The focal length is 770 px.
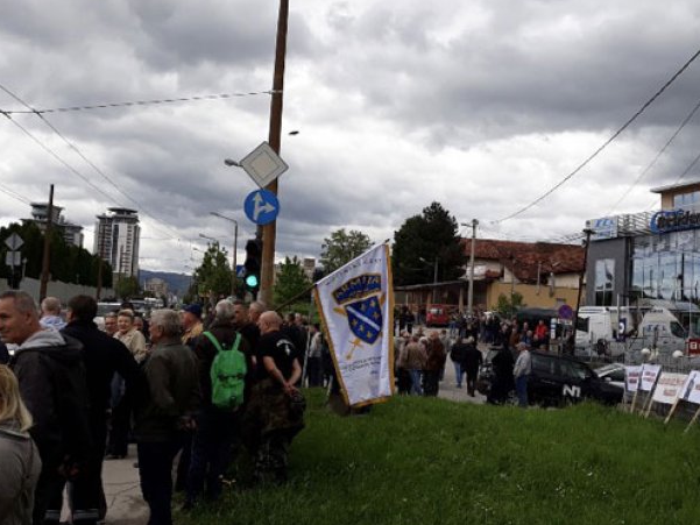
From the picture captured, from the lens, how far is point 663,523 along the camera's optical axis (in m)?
6.39

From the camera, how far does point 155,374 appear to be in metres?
5.85

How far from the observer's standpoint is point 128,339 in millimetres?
10427

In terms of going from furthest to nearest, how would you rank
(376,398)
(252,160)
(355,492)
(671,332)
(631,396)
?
(671,332)
(631,396)
(252,160)
(376,398)
(355,492)

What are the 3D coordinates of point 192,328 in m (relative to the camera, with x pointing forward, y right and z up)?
(8.82, -1.81, -0.76)

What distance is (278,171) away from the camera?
11.6m

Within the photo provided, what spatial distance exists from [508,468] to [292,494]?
2.66 meters

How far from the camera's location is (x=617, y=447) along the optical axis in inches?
380

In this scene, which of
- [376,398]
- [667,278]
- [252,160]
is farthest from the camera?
[667,278]

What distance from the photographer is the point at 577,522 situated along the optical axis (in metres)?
6.31

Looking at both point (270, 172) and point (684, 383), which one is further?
point (684, 383)

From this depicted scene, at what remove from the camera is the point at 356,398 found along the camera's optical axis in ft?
29.4

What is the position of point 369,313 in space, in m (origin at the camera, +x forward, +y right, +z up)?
(9.06, 0.23, -0.61)

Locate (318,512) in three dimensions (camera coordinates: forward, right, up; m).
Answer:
(6.42, -0.26, -2.10)

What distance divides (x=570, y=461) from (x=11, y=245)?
25.4 meters

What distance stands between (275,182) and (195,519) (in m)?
6.79

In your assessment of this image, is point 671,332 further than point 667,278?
No

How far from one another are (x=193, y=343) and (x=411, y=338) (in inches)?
501

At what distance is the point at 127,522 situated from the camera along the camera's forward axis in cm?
698

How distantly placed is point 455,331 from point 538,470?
129 ft

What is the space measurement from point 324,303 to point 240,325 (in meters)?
1.05

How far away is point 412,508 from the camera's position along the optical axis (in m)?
6.62
